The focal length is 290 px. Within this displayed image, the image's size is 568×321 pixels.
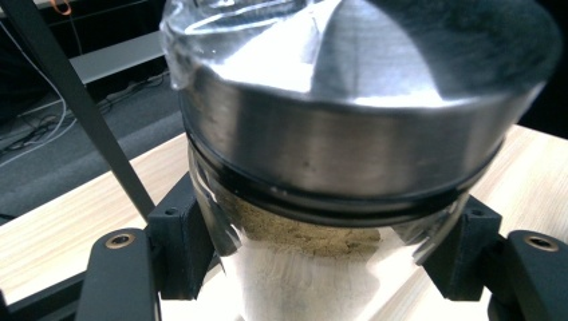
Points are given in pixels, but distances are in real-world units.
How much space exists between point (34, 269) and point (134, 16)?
5.961 feet

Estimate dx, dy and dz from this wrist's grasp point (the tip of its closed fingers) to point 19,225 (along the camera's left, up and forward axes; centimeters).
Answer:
(31.9, -7.0, 22.5)

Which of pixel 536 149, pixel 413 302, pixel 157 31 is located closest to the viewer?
pixel 413 302

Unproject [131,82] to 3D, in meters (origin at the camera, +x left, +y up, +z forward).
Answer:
(1.067, 0.552, 2.043)

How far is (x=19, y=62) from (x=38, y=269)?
6.255 feet

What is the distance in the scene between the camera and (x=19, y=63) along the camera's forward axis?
5.258 feet

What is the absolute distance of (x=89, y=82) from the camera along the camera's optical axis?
182.1 cm

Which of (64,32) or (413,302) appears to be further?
(64,32)

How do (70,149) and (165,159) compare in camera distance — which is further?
(70,149)

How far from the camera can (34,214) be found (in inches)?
13.67

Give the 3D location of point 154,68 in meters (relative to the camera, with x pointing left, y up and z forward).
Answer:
(0.922, 0.658, 2.081)

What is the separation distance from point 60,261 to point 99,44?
176.7cm

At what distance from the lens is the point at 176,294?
0.248ft

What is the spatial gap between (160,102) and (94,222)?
1.723m

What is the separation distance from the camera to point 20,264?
0.969ft

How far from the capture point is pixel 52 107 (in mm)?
1811

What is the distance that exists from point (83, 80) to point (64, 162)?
1.617 ft

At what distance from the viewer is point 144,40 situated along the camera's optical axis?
177.4cm

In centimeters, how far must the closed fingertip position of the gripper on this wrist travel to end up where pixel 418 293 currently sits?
20.0

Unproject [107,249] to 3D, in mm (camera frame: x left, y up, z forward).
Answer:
(38, -19, 62)

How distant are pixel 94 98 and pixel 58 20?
0.549 m

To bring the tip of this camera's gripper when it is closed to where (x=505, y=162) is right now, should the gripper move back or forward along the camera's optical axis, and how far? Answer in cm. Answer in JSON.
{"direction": "forward", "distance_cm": 24.2}

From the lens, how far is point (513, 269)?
0.200 ft

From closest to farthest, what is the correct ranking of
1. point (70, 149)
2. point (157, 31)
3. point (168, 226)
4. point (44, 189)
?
point (168, 226) < point (44, 189) < point (70, 149) < point (157, 31)

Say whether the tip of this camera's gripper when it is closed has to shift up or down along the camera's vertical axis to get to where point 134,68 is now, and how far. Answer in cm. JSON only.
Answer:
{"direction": "up", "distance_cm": 64.1}

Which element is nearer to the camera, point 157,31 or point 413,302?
point 413,302

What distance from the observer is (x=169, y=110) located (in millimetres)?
1791
